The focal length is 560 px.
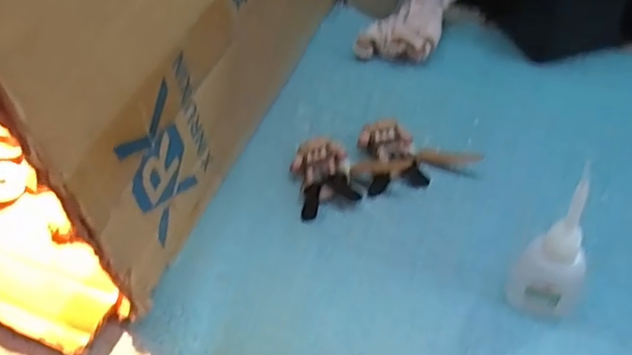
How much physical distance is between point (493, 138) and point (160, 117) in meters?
0.23

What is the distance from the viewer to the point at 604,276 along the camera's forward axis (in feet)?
1.03

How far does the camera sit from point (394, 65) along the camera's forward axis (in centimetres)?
44.2

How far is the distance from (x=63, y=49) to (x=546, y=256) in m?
0.23

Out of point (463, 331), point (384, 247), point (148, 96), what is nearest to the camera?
point (148, 96)

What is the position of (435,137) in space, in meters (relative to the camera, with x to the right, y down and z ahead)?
(0.083, -0.028, 0.392)

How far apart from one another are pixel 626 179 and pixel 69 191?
12.55 inches

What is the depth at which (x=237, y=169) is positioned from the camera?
38.9 cm

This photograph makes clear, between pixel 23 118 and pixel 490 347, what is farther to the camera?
pixel 490 347

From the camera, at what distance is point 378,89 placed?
1.401ft

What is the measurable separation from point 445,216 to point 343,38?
0.19 metres

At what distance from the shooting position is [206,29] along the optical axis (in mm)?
308

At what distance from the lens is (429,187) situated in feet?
1.19

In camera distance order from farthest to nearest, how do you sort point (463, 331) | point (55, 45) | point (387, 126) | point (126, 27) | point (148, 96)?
point (387, 126) → point (463, 331) → point (148, 96) → point (126, 27) → point (55, 45)

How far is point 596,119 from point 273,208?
0.754 feet

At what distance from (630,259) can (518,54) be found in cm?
18.7

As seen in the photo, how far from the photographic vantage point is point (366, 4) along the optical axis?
18.86 inches

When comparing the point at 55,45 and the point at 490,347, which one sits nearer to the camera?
the point at 55,45

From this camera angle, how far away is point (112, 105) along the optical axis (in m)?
0.24

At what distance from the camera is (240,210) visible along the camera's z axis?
0.36 m

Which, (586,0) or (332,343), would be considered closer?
(332,343)

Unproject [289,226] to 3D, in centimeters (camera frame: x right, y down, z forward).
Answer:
(-1.6, 3.1, 35.4)

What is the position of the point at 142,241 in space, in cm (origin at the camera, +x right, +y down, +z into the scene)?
(-9.2, 3.4, 29.7)
